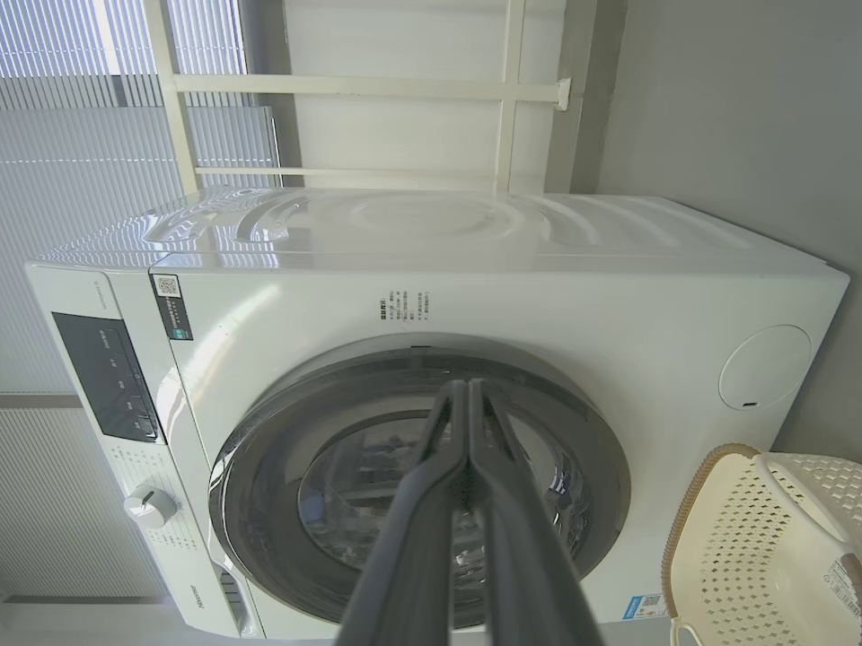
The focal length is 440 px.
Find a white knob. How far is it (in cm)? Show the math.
Pixel: (149, 505)
Endpoints: (133, 490), (165, 522)
Span in pixels = sqrt((165 - 133)**2 + (522 - 490)**2) = 45 px
Real span ~ 4.6 cm
Depth = focal length * real span / span in pixels = 440 * 4.6 / 45 = 45.0 cm
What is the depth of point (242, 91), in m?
0.883
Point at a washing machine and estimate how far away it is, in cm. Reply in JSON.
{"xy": [268, 315], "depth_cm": 37.0}
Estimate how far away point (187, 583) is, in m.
0.503
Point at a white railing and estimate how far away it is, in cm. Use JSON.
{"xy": [504, 91], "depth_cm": 98.0}
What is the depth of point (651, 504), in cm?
49.2
